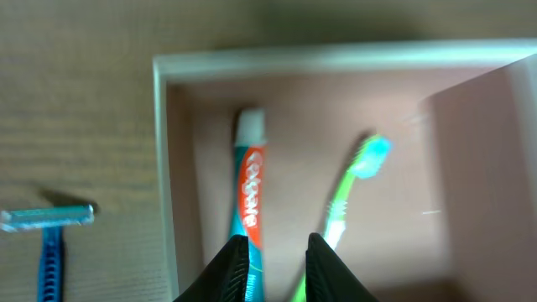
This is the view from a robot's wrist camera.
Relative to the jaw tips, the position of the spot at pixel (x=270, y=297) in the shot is lower.
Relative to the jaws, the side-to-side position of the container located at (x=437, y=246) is 5 in right.
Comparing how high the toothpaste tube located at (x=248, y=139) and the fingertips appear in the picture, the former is higher.
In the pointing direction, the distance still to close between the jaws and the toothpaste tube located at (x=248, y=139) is 4 in.
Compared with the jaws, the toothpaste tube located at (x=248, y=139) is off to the left.
